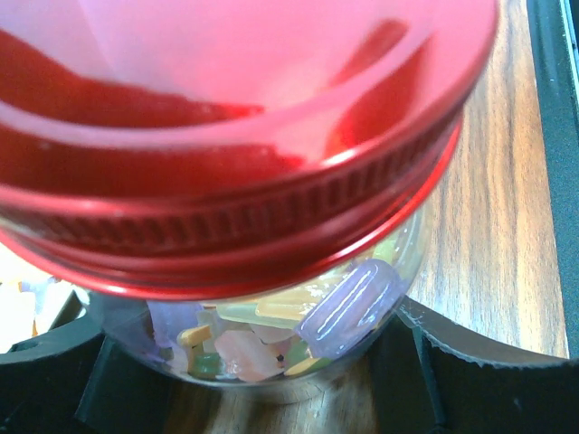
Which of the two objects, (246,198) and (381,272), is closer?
(246,198)

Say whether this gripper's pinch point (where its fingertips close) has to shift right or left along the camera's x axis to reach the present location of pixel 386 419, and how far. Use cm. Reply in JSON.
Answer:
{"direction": "right", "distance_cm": 3.7}

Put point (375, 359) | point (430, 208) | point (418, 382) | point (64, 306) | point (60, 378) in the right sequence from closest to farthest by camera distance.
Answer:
point (60, 378), point (418, 382), point (375, 359), point (64, 306), point (430, 208)

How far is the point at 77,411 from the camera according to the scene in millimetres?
69

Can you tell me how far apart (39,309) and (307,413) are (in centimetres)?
11.8

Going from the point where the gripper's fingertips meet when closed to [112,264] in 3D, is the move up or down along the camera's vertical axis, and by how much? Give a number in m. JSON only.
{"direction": "up", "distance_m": 0.018}

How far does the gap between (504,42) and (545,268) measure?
168 millimetres

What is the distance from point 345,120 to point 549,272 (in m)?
0.16

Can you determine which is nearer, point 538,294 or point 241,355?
point 241,355

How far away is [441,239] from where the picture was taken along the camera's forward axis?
0.17 m

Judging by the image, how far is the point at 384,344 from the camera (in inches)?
4.45

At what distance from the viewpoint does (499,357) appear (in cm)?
6.4

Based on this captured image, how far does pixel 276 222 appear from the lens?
0.157 feet

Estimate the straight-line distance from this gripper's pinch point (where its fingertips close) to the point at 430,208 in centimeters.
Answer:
8.5

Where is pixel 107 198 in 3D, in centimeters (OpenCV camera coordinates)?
(-2.3, -0.3, 4.3)

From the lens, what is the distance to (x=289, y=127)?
0.154 feet

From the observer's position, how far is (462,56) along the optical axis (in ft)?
0.16

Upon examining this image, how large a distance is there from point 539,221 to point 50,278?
227 mm

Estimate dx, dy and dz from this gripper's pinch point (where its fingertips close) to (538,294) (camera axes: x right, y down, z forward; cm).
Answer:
(11.3, 0.8, 0.3)

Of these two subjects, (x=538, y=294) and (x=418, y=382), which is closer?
(x=418, y=382)

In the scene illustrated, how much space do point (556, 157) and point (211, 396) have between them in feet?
0.71

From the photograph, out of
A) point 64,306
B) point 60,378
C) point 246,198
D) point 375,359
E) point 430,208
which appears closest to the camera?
point 246,198

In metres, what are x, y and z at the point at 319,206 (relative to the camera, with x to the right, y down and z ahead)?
(0.003, -0.002, 0.048)

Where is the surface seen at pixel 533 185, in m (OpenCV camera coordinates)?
(0.122, -0.018, 0.179)

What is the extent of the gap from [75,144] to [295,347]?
55 millimetres

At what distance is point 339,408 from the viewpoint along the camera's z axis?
13.2 cm

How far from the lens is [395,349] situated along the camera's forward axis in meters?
0.10
